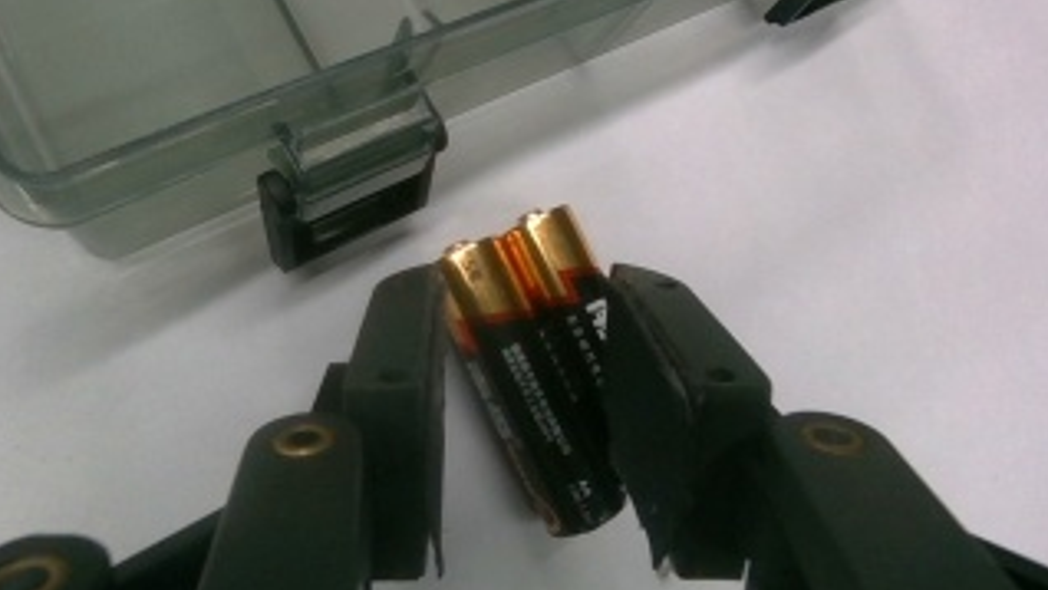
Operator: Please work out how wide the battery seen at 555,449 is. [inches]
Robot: Somewhere near 0.6 in.
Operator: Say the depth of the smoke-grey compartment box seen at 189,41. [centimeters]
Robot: Looks like 12.1 cm.
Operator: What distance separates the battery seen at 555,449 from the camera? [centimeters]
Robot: I'd estimate 10.5 cm.
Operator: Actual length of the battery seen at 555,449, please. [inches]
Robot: It's 1.8 in long.
